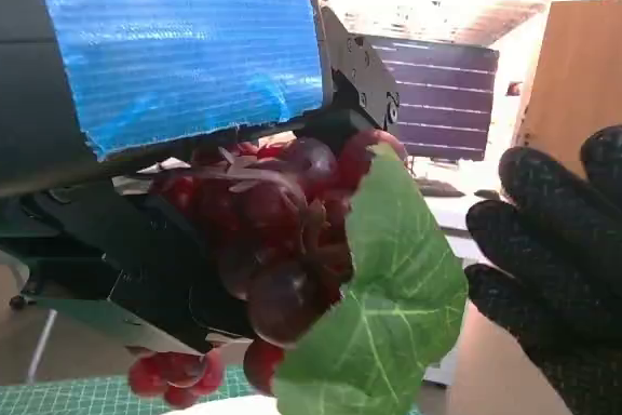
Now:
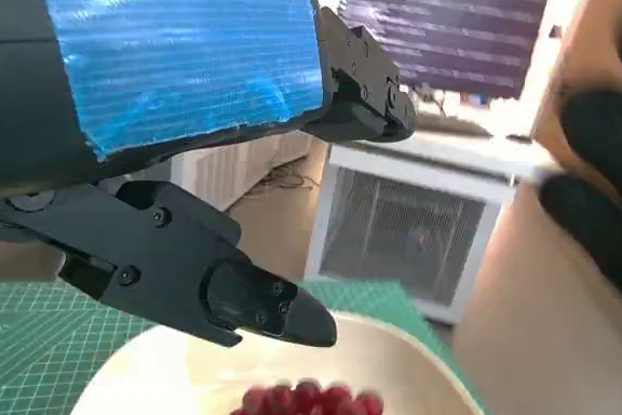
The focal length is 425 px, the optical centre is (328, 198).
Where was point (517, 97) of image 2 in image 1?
[481, 157]
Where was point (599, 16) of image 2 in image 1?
[551, 75]
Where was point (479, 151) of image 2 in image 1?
[453, 209]
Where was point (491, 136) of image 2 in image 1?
[462, 194]
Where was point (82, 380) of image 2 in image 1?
out of view
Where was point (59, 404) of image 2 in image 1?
out of view
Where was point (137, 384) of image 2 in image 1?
out of view
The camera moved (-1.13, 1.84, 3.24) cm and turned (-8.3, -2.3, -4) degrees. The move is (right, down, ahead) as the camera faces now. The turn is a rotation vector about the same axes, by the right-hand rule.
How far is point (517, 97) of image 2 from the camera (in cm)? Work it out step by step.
Same point in image 1: (481, 157)
Lens distortion: small
With the camera's turn undone = (481, 157) rotated by (8.3, 2.3, 4) degrees = (509, 104)
Disparity in x = 509 - 517 = -8 px, too small to triangulate
Estimated depth ~ 128.4 cm
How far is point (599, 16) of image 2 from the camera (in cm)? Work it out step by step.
Same point in image 1: (551, 75)
Lens distortion: small
With the camera's turn undone = (551, 75) rotated by (8.3, 2.3, 4) degrees = (597, 19)
Disparity in y = 19 - 16 = 3 px, too small to triangulate
Estimated depth ~ 368.1 cm
